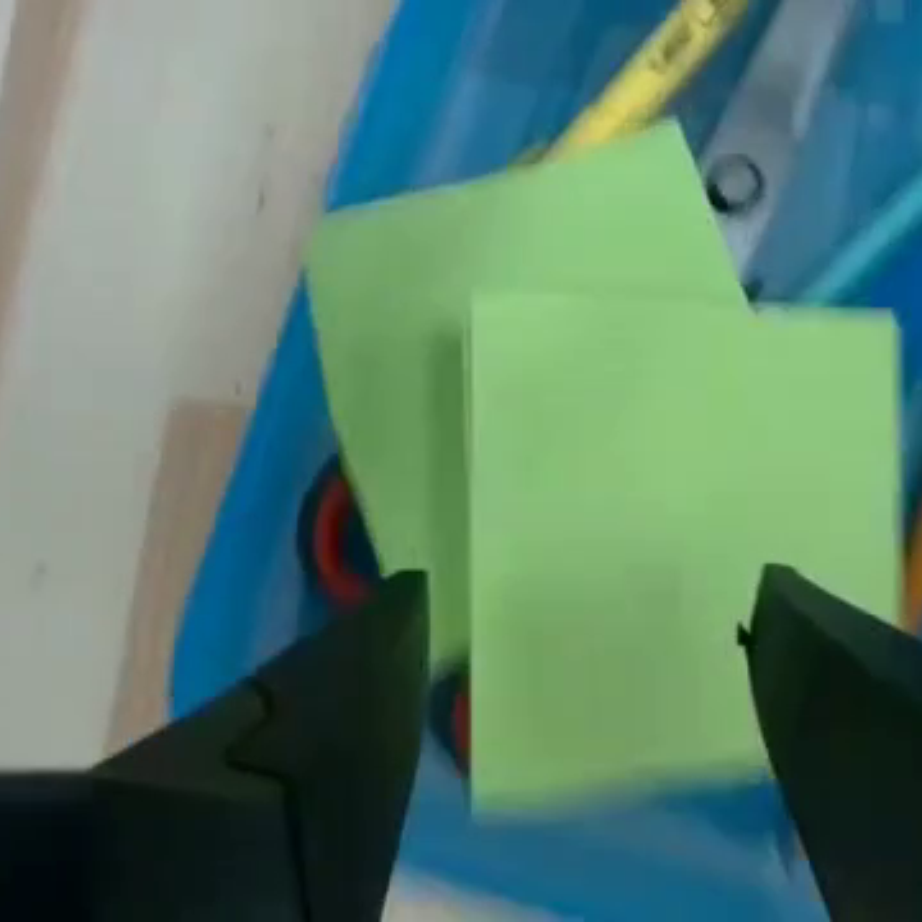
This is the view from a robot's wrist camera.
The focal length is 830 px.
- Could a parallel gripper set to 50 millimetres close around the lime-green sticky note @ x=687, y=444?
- no
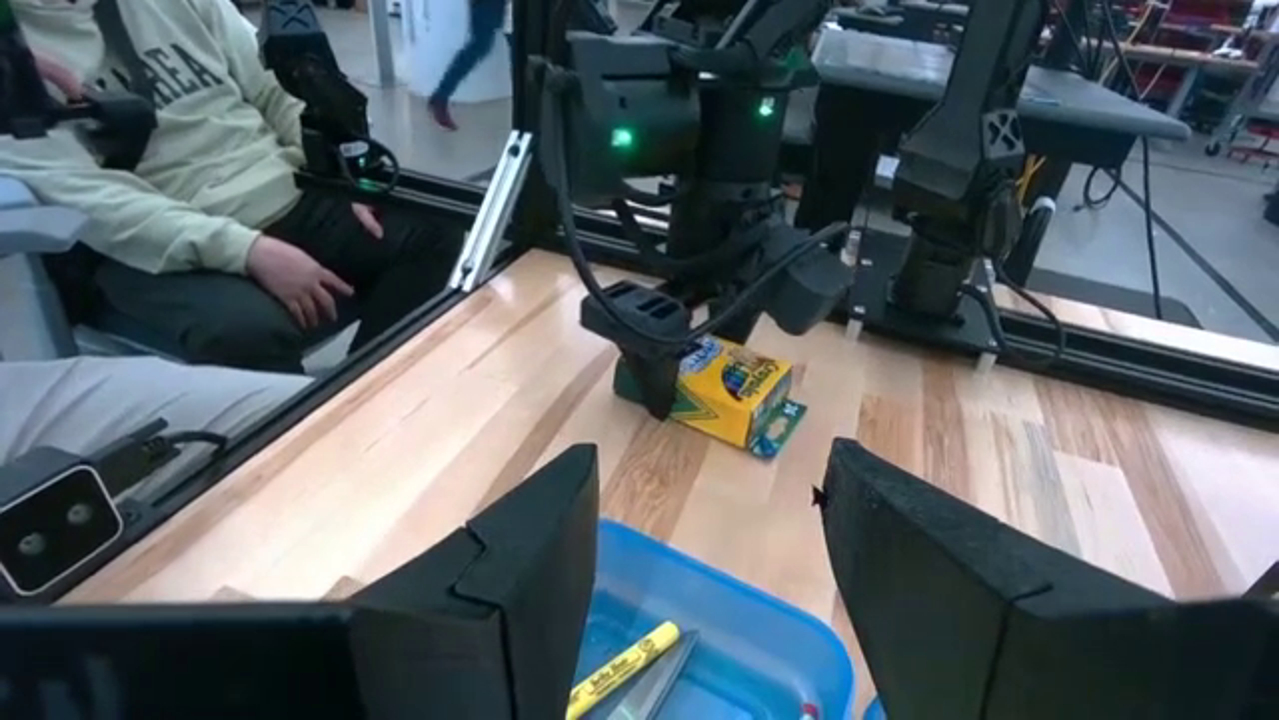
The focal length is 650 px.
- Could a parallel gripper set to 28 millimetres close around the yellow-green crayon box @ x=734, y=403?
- no
